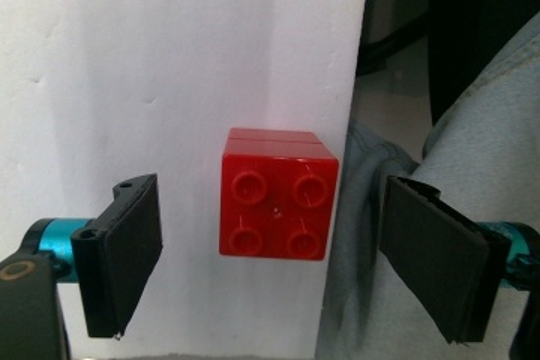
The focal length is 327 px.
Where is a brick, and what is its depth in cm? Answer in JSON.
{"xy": [278, 195], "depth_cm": 9.1}
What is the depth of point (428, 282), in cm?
7.9
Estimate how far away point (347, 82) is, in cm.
11.9
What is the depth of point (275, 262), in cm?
14.2
